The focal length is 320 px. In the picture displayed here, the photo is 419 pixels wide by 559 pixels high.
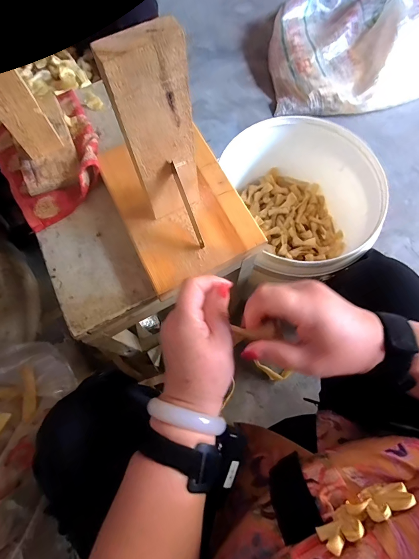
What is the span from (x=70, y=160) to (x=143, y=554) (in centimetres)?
42.5

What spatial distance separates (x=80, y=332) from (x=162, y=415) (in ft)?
0.483

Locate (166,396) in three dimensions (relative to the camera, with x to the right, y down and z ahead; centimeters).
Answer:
(-3.8, 10.4, 28.3)

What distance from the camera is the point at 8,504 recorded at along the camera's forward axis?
1.297ft

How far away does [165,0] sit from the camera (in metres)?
1.305

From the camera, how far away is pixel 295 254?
2.172 feet

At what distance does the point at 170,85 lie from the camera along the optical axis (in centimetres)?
23.2

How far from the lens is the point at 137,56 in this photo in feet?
0.667

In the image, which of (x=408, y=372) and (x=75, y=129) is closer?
(x=408, y=372)

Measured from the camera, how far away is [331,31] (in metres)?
1.041

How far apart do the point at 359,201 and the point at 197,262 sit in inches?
16.79

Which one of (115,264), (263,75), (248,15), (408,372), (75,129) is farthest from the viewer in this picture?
(248,15)

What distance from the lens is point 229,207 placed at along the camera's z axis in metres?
0.382

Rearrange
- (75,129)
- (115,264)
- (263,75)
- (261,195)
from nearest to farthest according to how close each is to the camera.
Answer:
(115,264)
(75,129)
(261,195)
(263,75)

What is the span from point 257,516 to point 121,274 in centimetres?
27.5

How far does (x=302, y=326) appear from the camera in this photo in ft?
0.836

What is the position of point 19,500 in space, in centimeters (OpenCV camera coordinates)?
(-24.4, 28.4, 40.8)

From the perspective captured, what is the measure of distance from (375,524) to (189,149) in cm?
31.2

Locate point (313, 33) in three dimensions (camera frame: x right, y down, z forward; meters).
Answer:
(0.343, -0.813, 1.049)

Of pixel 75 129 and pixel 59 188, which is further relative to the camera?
pixel 75 129

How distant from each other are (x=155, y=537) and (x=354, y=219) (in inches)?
24.02

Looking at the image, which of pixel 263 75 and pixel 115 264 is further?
pixel 263 75

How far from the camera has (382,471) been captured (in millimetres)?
248
